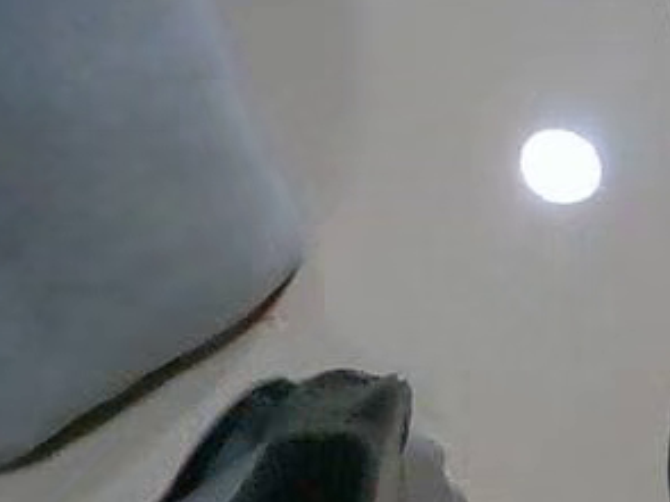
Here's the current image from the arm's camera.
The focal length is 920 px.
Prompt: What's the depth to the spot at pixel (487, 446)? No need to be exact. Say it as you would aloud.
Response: Five hundred eighty-nine millimetres

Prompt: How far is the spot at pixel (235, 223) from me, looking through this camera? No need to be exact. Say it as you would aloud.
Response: Five hundred fifty-one millimetres

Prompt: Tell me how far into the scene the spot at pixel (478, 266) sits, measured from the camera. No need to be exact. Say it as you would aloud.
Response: Six hundred forty-nine millimetres

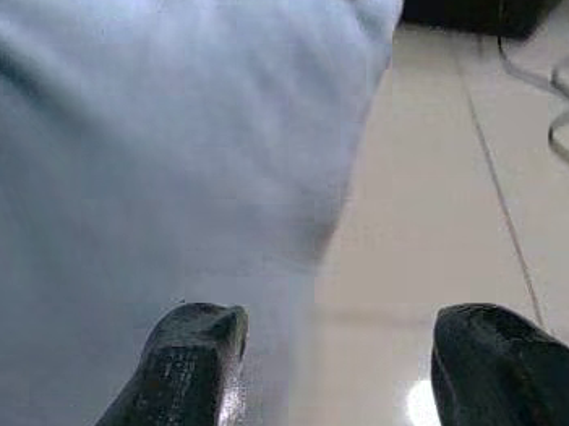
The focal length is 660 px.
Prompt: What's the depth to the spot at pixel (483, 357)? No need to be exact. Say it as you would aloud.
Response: Eighty millimetres

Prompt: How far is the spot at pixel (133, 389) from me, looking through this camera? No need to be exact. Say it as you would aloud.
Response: Seventy millimetres

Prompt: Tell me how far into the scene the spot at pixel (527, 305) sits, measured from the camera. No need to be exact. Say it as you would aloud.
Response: Eight hundred twenty-five millimetres

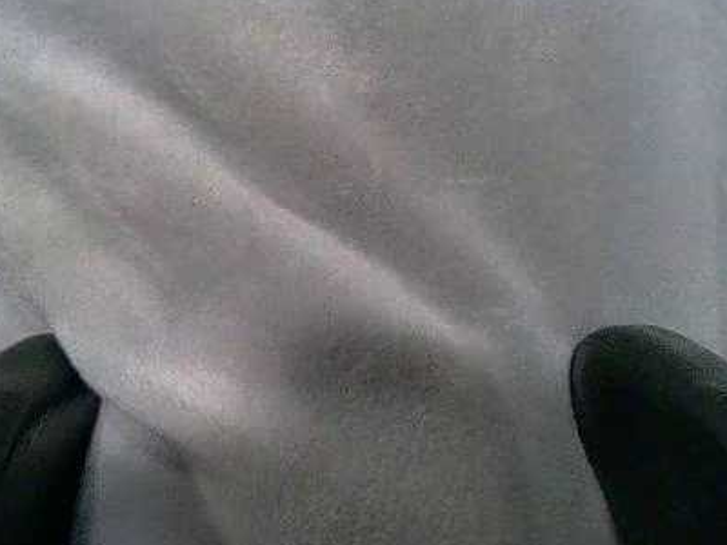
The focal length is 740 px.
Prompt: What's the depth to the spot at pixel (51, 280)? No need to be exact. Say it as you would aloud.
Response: Eighty-five millimetres

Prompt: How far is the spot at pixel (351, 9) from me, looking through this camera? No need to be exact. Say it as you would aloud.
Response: Ninety-one millimetres

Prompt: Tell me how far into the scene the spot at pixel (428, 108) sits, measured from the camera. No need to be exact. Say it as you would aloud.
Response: Ninety-five millimetres

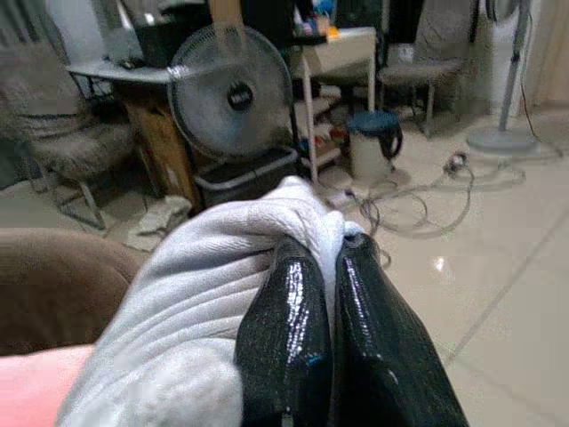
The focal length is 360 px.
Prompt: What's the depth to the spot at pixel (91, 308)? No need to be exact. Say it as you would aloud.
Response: Six hundred thirty-two millimetres

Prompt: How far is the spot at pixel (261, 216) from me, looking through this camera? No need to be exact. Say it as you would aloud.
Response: One hundred eight millimetres

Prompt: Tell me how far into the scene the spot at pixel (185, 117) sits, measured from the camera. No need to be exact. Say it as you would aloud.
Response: One thousand two hundred twenty-two millimetres

